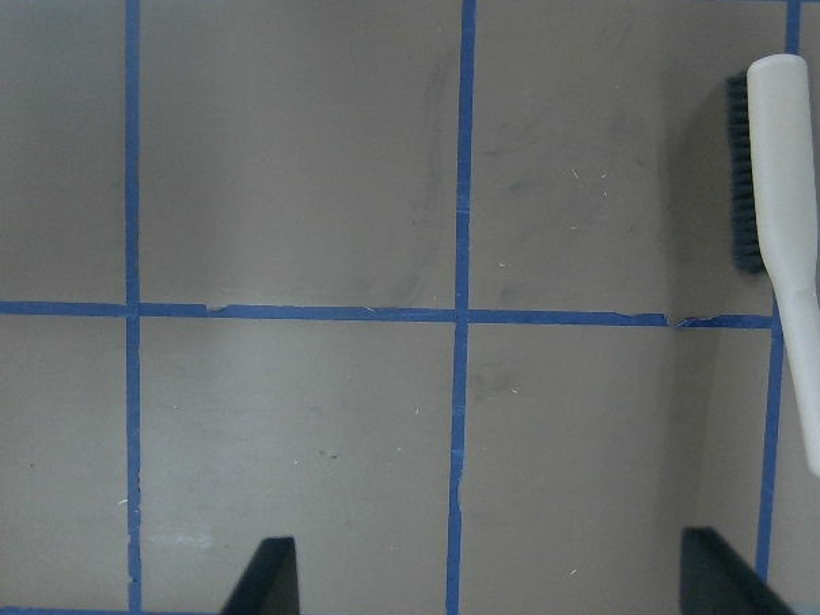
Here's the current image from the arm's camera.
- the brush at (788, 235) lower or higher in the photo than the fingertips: Higher
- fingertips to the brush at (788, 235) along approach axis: 26.4 centimetres
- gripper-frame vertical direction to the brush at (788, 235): Up
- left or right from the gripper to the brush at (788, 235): Right
